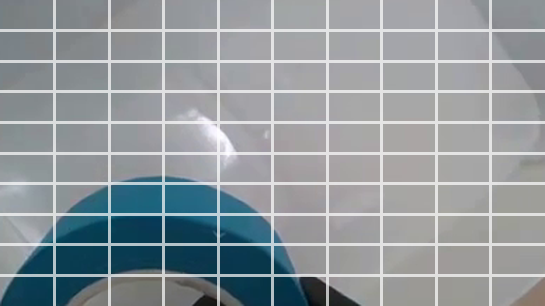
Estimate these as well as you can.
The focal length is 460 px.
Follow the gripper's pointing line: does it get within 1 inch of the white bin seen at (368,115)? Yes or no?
no
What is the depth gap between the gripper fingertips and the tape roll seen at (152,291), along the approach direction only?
around 1.4 inches
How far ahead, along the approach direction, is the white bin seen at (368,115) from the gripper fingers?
around 2.5 inches
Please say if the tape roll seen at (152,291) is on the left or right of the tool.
left
